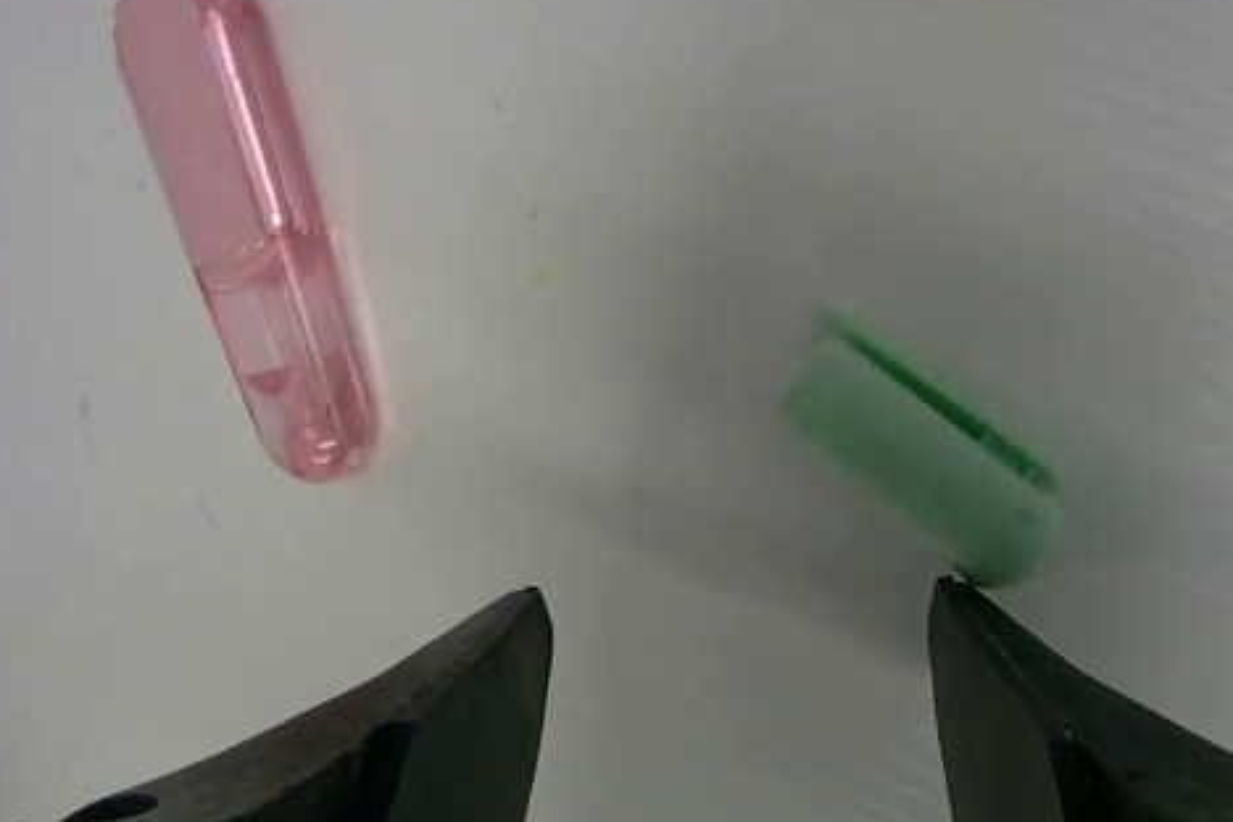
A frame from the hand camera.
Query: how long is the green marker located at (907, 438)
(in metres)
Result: close to 0.043 metres
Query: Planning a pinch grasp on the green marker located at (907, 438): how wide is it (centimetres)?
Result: That'd be about 1.7 centimetres.
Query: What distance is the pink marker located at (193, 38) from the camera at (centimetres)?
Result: 16.9 centimetres.
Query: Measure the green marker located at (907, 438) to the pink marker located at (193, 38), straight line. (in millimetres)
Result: They're about 134 millimetres apart.
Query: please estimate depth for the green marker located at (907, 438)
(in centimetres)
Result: Its depth is about 14.8 centimetres.
